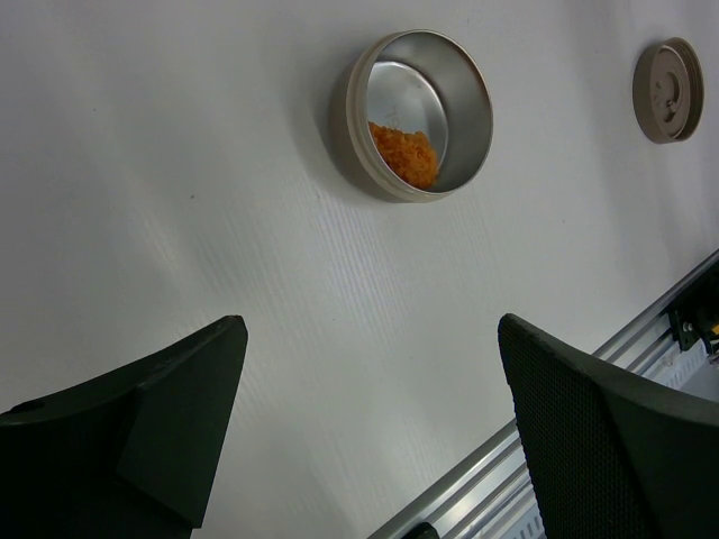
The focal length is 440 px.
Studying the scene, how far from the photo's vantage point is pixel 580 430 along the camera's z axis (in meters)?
0.090

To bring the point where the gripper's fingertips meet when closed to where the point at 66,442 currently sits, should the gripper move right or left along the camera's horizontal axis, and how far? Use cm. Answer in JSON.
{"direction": "left", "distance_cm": 4.5}

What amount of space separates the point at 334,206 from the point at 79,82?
0.555ft

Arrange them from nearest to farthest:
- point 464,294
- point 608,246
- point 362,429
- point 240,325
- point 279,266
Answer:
point 240,325 < point 279,266 < point 362,429 < point 464,294 < point 608,246

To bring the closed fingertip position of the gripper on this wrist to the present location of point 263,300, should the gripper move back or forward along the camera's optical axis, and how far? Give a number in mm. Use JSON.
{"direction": "forward", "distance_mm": 152}

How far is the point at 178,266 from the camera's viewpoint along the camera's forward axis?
0.898 ft

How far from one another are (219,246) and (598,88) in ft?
1.389

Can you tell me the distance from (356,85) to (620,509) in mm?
262

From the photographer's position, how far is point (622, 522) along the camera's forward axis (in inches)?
3.00

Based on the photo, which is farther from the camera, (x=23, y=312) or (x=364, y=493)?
(x=364, y=493)

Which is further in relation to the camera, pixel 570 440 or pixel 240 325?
pixel 240 325

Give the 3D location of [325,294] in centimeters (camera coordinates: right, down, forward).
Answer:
(-2.9, 1.8, 32.4)

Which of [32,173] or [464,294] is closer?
[32,173]

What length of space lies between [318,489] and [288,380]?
9.1 centimetres

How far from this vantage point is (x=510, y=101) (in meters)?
0.400

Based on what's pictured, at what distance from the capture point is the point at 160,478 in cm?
9.2

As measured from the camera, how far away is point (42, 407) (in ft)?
0.242

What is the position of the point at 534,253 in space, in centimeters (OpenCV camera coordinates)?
(16.6, -1.7, 42.9)

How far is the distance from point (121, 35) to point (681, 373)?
0.707 metres

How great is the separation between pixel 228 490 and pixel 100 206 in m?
0.202

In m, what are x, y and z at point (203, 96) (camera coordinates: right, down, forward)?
(-0.102, -0.110, 0.274)

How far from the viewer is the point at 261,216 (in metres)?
0.297

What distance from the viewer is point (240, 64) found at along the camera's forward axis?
0.284 metres

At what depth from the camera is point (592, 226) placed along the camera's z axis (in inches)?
18.54

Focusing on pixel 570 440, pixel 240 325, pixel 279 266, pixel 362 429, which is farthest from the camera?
pixel 362 429

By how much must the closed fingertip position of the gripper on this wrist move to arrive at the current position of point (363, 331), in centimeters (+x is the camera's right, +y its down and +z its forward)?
(-0.2, 2.9, 19.2)

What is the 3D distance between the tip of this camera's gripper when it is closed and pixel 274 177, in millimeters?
183
